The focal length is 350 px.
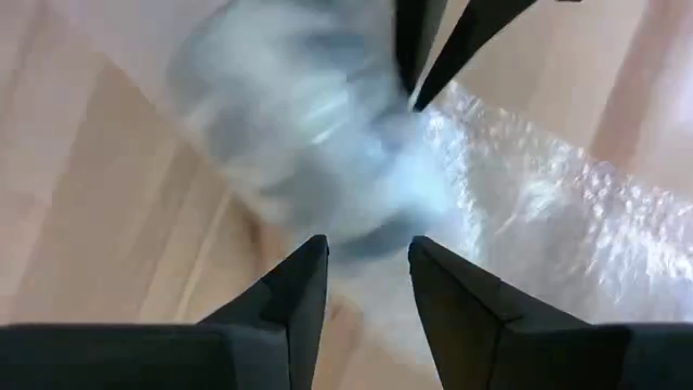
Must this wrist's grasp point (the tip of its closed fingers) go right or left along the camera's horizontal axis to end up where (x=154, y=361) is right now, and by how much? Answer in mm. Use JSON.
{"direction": "left", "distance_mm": 30}

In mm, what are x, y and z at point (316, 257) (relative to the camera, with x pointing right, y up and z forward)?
(-7, -15, 87)

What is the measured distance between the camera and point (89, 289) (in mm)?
195

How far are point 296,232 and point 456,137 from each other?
0.338 feet

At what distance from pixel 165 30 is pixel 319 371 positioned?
0.680 ft

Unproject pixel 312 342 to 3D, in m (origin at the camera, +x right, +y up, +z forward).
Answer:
(-0.007, -0.033, 0.079)

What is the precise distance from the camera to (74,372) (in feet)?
0.120

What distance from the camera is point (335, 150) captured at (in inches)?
7.03

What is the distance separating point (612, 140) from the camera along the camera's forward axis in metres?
0.200

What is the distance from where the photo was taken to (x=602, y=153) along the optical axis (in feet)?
0.657

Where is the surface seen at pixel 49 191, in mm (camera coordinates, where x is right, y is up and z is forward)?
(-162, 3, 191)

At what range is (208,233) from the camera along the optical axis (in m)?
0.195

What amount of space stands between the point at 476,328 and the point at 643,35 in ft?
0.746

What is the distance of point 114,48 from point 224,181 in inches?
3.64

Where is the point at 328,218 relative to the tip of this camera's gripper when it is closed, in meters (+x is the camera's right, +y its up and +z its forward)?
(-0.018, 0.007, 0.075)

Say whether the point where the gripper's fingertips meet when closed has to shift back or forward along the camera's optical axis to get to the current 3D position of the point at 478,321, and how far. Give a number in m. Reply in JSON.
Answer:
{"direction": "back", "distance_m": 0.044}

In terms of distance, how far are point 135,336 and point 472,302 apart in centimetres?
5.6

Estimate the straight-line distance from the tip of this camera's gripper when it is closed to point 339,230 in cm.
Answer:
7.6

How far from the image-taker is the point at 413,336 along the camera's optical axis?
202 mm

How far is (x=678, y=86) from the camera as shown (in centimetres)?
20.0

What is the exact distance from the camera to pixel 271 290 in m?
0.069
